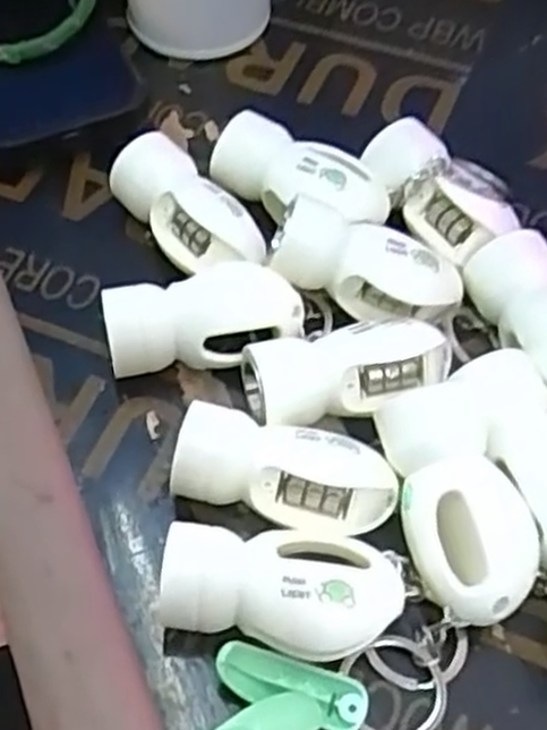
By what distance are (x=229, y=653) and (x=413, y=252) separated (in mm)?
144

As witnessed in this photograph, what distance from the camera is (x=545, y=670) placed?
0.263 metres

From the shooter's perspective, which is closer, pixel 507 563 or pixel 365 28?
pixel 507 563

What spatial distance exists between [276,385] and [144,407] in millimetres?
49

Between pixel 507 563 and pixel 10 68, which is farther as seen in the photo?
pixel 10 68

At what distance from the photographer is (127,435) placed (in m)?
0.295

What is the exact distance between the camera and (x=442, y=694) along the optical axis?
254 millimetres

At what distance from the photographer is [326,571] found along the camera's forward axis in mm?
242

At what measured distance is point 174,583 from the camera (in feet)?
0.797

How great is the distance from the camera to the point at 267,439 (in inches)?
10.68

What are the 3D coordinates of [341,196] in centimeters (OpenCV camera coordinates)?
(2.2, -5.9, 32.5)

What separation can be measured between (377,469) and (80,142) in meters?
0.187

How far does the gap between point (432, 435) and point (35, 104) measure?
0.221 metres

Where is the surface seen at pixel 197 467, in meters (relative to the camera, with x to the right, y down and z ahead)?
(-0.023, 0.031, 0.265)

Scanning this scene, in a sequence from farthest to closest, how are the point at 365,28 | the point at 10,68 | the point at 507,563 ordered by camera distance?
the point at 365,28 → the point at 10,68 → the point at 507,563

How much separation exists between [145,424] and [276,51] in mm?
201

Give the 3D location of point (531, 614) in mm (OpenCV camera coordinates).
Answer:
(74, 74, 272)

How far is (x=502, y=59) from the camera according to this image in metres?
0.412

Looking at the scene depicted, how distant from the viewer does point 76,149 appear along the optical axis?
0.359 m

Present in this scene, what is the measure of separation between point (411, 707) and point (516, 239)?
157 millimetres

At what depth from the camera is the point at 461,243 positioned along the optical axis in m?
0.328

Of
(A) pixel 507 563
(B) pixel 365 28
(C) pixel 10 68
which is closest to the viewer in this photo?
(A) pixel 507 563

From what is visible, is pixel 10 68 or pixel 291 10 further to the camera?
pixel 291 10
